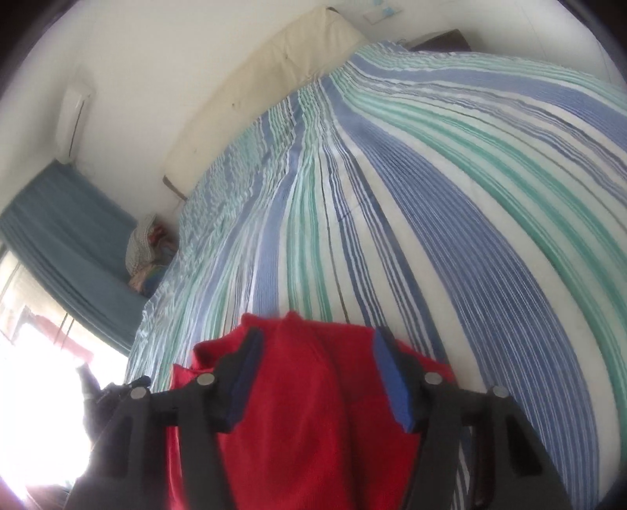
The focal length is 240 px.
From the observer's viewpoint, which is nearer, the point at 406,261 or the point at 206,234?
the point at 406,261

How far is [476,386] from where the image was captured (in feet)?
0.308

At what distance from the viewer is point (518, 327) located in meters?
0.093

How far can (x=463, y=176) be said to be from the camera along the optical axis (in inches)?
6.52

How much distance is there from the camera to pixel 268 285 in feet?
0.958

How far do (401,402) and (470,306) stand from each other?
8.0 centimetres

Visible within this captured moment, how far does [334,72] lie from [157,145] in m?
1.394

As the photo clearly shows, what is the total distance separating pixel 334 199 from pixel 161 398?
0.276m

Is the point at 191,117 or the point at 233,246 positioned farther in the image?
the point at 191,117

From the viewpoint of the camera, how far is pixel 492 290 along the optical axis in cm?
11.3

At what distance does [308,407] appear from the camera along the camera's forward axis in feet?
0.464

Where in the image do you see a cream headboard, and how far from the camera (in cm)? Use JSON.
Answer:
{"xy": [274, 71], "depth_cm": 96.3}

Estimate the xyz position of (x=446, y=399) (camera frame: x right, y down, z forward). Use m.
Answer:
(0.043, 0.043, 0.063)

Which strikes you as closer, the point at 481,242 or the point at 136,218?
the point at 481,242

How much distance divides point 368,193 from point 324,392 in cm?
20.0

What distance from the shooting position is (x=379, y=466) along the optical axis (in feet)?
0.307

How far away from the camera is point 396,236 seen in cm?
18.7

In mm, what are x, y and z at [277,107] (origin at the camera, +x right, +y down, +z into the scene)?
(-202, -840, 1039)
